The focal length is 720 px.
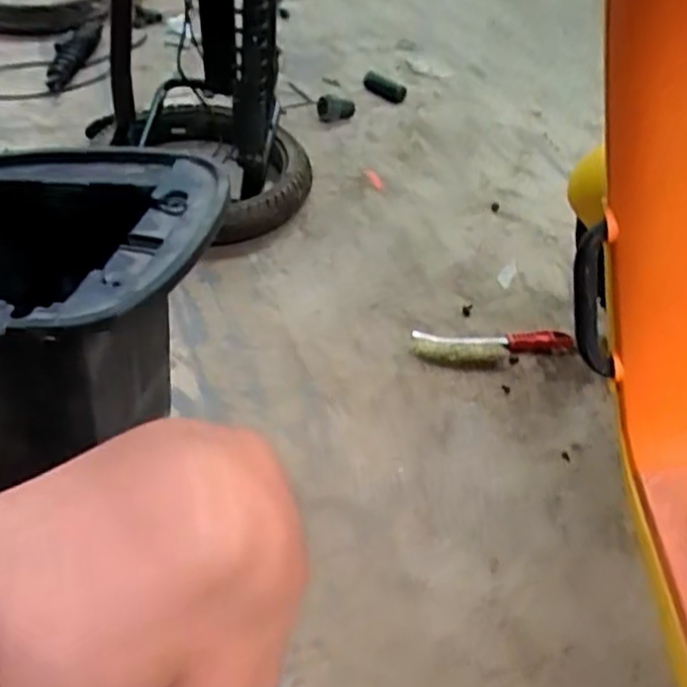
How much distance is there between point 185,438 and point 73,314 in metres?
0.18

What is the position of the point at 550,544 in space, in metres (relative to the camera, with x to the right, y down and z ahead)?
(0.225, 0.219, 0.781)

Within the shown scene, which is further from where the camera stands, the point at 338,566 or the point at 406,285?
the point at 406,285

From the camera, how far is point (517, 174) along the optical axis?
1.29 m

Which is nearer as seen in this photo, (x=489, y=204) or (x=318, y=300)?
(x=318, y=300)

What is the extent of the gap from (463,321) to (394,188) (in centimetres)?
28.5

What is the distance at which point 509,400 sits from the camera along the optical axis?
927 mm

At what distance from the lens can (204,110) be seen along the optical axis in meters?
1.14

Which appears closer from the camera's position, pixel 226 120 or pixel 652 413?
pixel 652 413

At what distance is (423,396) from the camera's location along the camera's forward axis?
0.91 metres

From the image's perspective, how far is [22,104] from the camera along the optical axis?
1103 mm

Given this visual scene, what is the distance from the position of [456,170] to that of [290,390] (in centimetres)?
59.5

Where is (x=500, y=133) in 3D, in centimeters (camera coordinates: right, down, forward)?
(29.6, -39.5, 135.0)

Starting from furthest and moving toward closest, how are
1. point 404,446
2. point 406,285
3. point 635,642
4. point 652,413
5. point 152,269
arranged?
1. point 406,285
2. point 404,446
3. point 635,642
4. point 652,413
5. point 152,269

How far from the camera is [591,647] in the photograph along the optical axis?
27.53 inches

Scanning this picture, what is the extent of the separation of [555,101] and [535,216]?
551 mm

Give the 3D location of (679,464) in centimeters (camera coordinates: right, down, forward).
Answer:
(28.0, 10.1, 59.6)

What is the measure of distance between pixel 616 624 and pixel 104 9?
3.925 ft

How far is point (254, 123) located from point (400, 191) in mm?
262

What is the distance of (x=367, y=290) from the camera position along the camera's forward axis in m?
1.02

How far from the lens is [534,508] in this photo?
0.81 m

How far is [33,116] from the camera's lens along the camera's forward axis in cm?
112.3

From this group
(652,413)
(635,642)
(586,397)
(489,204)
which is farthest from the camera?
(489,204)
